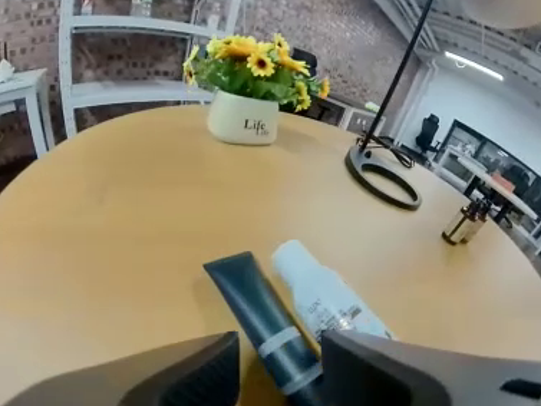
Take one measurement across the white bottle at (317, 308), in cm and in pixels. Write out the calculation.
Real size ≈ 3.6 cm
Edge pixels: (303, 323), (345, 282)
Apparent size = √((345 - 303)² + (323 - 282)²) = 59 px
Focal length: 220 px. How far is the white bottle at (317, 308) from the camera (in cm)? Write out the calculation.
Depth = focal length × real size / apparent size = 220 × 3.6 / 59 = 13.4 cm
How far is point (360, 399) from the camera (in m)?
0.06
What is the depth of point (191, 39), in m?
1.44
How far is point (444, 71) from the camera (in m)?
3.65
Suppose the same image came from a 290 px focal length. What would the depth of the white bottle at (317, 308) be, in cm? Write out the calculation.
Depth = focal length × real size / apparent size = 290 × 3.6 / 59 = 17.7 cm
